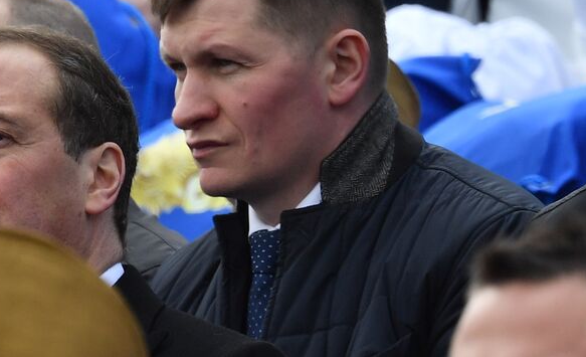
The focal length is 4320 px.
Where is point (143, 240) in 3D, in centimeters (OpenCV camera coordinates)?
(-38, 16, 1087)

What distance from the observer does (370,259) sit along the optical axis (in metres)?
9.30

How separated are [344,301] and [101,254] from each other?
1.85 feet

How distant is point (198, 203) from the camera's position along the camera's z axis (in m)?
12.6

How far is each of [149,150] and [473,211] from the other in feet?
10.8

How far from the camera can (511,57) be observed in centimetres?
1362

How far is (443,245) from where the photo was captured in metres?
9.16

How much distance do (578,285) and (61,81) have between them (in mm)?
3251

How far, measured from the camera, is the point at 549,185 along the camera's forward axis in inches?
448

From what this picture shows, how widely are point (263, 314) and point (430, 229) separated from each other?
1.44 feet

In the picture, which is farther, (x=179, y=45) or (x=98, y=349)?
(x=179, y=45)

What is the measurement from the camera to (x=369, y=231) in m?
9.43

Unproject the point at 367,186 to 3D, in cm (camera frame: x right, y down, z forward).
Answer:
(17, 2, 963)

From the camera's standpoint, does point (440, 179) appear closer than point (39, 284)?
No

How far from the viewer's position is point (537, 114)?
11623 mm

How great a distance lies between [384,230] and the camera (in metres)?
9.41

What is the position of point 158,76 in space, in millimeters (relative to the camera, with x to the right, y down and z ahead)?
(-414, -312, 13314)

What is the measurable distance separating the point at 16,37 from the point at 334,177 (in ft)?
2.88

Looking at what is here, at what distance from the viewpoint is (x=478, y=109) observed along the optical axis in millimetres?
12621

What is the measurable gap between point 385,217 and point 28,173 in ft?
3.18

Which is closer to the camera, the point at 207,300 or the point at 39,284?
the point at 39,284
